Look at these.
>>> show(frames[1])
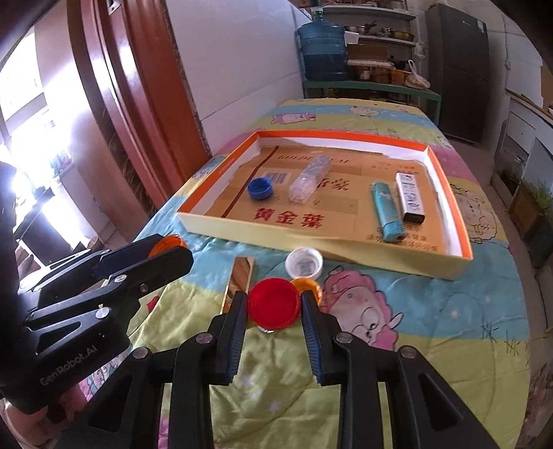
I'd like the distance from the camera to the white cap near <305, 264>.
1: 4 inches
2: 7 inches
2
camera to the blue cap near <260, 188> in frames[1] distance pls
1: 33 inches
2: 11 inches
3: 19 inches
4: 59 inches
2
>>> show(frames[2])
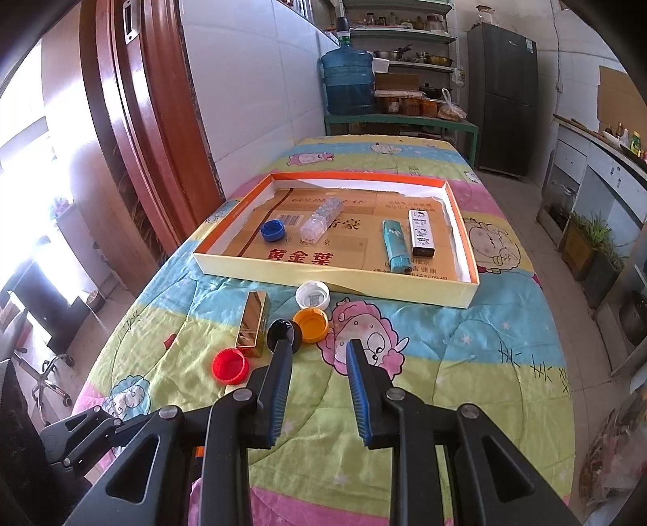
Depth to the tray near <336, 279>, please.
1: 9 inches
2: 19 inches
1
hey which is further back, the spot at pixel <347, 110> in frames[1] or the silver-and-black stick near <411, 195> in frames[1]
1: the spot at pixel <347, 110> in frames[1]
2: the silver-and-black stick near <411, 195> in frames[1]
1
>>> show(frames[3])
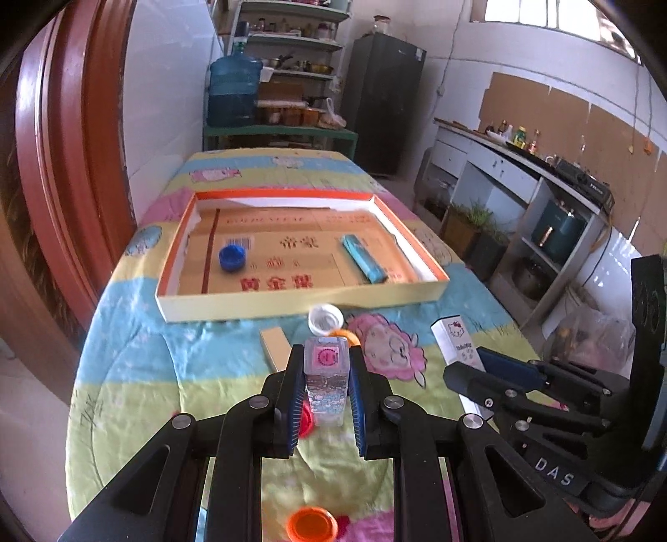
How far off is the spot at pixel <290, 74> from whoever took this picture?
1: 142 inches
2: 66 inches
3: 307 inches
2
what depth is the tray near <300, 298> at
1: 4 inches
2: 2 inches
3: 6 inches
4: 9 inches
4
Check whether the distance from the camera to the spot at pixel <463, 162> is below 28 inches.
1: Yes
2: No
2
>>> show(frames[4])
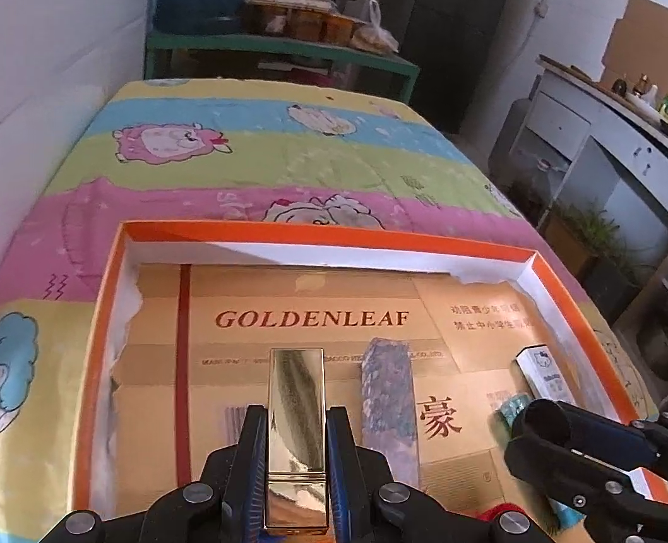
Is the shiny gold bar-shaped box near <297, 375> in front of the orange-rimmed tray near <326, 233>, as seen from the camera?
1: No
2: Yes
2
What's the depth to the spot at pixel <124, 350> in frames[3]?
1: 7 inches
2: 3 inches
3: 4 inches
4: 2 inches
1
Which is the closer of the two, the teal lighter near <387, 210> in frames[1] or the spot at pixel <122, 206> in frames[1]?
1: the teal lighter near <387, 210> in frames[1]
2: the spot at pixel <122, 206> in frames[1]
1
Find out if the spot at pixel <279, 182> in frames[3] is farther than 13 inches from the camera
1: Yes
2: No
1
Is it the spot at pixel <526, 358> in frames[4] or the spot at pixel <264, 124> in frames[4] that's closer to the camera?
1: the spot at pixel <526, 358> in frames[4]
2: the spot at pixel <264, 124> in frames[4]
1
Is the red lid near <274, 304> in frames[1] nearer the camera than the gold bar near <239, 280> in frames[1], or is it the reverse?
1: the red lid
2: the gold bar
1
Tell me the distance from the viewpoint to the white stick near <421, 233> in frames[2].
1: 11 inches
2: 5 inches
1
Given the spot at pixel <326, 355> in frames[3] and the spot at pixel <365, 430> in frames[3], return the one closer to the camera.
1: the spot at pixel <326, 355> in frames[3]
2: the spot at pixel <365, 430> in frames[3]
2
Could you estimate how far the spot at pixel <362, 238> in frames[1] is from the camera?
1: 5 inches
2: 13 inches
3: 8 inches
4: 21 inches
3
